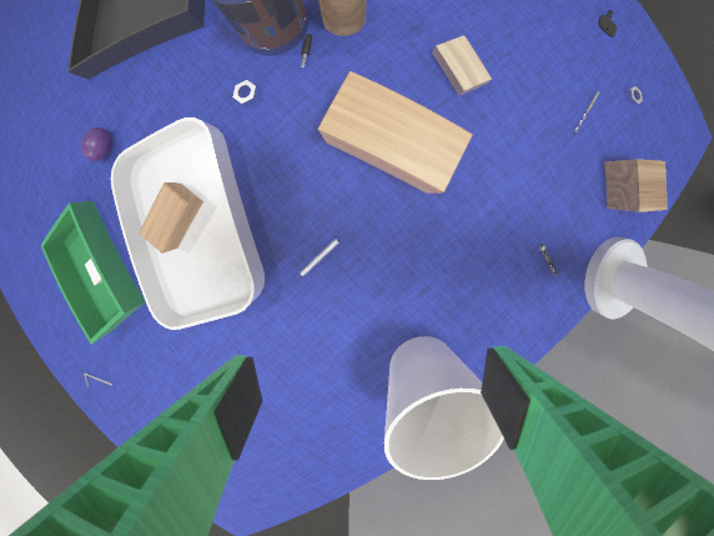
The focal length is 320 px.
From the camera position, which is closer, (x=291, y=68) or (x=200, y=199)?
(x=291, y=68)

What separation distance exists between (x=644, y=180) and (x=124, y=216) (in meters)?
0.49

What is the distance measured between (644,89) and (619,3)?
12.3 cm

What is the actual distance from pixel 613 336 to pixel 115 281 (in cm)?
79.8

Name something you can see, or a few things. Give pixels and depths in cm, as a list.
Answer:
- bottle (257, 0): 15.0 cm
- nut (241, 89): 23.9 cm
- bolt (547, 259): 27.0 cm
- block (395, 134): 19.8 cm
- tray (207, 239): 27.1 cm
- cup (440, 421): 25.8 cm

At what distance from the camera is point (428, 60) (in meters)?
0.24

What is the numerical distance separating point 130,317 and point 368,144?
30.8cm

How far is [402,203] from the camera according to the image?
26.6 cm

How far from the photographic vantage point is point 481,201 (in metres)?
0.27

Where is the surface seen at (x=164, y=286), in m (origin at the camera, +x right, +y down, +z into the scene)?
(-0.193, 0.020, 0.282)

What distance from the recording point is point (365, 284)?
282mm

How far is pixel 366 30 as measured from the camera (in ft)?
0.76

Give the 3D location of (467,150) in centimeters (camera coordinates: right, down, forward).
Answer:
(9.6, -10.2, 25.5)

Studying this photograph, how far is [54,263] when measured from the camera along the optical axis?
0.25m

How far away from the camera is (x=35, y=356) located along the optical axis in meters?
1.18

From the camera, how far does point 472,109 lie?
0.809 feet
